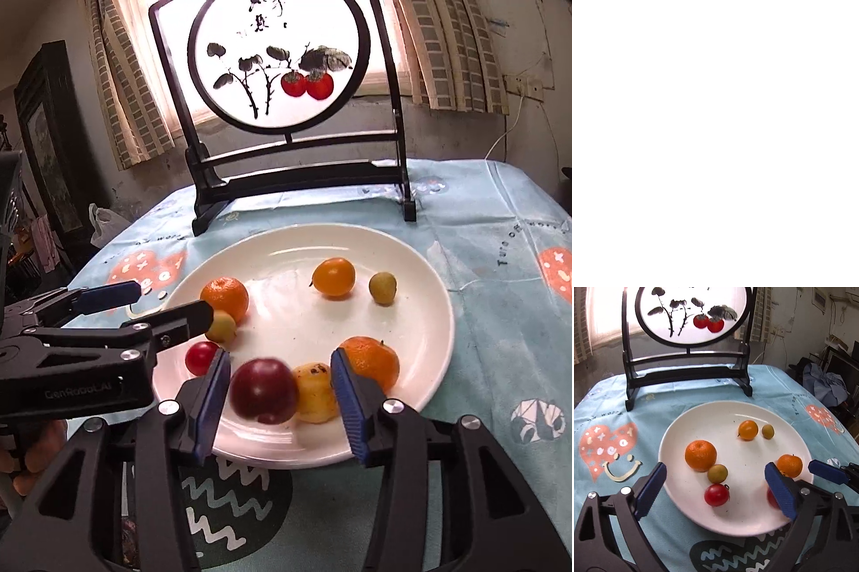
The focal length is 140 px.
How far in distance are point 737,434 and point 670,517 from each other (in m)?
0.187

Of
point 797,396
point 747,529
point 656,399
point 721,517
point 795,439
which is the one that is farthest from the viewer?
point 797,396

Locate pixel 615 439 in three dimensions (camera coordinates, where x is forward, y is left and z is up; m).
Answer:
(0.218, 0.205, -0.021)

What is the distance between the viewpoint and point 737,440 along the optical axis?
0.251m

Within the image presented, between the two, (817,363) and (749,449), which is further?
(817,363)

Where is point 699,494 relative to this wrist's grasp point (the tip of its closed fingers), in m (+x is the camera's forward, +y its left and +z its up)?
(0.039, 0.022, -0.058)

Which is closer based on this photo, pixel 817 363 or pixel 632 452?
pixel 632 452

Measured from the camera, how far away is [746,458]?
0.224 m

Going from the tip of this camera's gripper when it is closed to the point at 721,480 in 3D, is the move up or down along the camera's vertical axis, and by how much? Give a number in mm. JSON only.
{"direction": "down", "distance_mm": 36}

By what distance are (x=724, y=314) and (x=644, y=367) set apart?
0.807 meters

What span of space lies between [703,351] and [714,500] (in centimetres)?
35.8

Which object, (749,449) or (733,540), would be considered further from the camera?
(749,449)

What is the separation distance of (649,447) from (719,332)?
0.318m

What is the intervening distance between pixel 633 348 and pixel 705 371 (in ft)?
2.451

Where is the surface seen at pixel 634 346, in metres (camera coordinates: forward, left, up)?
(0.683, 0.574, 0.575)

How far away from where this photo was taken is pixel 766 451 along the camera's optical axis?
0.780 feet

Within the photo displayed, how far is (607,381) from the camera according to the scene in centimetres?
40.1

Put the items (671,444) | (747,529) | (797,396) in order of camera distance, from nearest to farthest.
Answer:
(747,529) < (671,444) < (797,396)

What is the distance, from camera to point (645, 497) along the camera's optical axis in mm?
71

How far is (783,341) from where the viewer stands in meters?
0.923

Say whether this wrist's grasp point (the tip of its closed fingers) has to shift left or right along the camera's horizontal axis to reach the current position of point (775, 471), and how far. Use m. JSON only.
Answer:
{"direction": "right", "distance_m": 0.049}

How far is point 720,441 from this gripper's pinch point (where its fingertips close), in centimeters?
11.4

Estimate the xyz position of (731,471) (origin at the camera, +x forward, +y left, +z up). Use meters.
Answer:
(0.204, -0.023, -0.066)

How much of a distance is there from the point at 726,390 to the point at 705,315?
228 millimetres

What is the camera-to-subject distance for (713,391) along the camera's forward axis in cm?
38.0

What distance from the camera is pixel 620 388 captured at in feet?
1.214

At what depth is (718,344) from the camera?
0.856m
